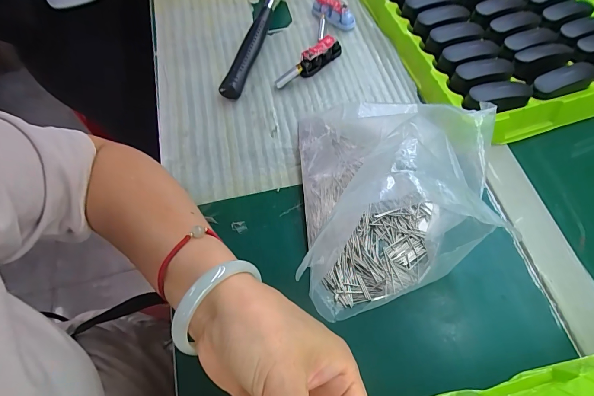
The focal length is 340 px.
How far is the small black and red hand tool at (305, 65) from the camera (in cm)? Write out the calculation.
Edges: (275, 87), (338, 41)
Actual size across the line of sight ≈ 8.7 cm
Apparent size = √((338 - 275)² + (87 - 41)²) = 78 px
Depth = focal length · actual size / apparent size = 340 · 8.7 / 78 = 37.9 cm
